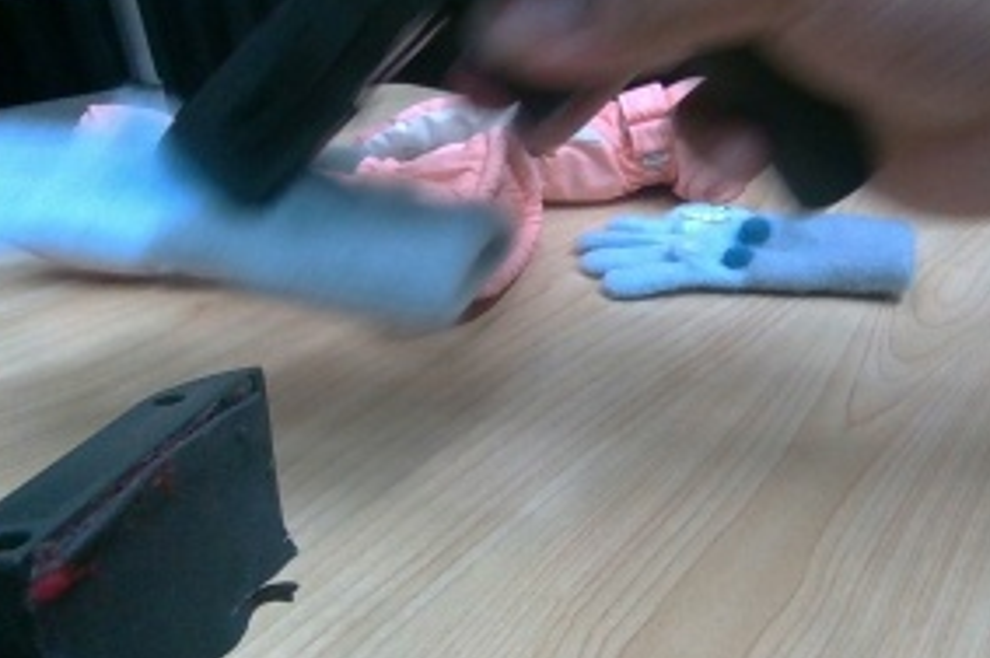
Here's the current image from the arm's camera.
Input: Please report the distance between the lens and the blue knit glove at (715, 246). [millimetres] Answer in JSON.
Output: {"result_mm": 305}
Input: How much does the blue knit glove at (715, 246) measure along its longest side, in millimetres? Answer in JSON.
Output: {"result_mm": 133}
